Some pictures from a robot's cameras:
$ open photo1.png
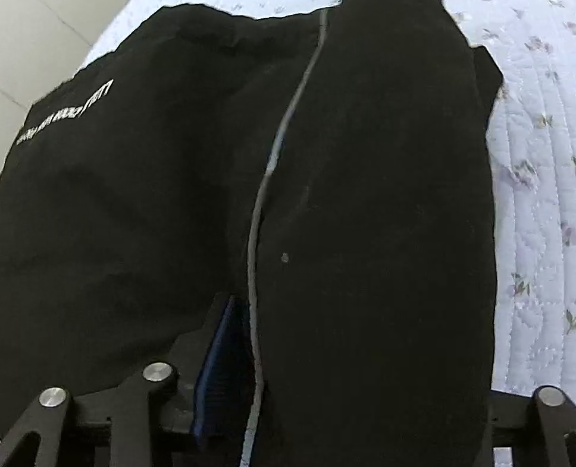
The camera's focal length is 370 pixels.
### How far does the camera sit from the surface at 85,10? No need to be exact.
about 1162 mm

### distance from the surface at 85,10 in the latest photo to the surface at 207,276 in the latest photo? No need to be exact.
about 1622 mm

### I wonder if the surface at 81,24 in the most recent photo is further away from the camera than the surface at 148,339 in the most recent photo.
yes

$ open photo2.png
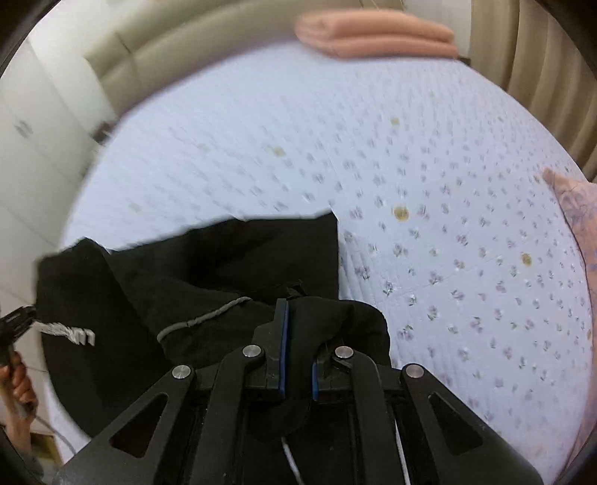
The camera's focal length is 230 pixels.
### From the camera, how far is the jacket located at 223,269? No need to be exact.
about 242 mm

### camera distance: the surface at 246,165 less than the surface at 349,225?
no

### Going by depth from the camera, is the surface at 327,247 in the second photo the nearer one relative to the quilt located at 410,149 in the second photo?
yes

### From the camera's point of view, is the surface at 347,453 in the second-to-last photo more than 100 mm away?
no

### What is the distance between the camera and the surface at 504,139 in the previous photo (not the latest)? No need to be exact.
about 164 mm

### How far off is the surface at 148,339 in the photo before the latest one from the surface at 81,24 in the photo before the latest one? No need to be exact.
about 1593 mm

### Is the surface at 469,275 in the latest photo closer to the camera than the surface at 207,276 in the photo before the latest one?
no

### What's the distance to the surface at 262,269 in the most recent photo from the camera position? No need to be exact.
about 234 mm

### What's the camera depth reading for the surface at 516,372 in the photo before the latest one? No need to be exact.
about 125 mm

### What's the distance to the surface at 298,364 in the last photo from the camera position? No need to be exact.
about 85 mm

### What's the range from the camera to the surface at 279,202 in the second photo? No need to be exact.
about 306 mm

